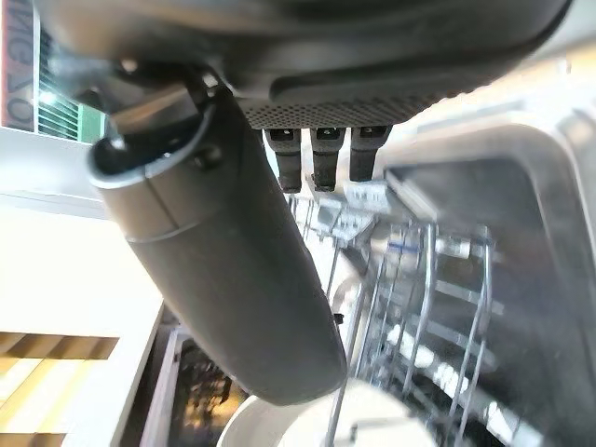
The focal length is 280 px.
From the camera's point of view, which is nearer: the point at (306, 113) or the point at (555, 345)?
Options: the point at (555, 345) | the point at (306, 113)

the point at (306, 113)

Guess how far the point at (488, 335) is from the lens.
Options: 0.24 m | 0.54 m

0.24 m

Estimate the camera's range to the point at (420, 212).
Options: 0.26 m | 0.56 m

0.26 m

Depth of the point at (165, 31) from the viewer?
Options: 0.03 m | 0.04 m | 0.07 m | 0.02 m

0.04 m

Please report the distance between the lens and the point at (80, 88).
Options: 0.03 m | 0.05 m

0.05 m

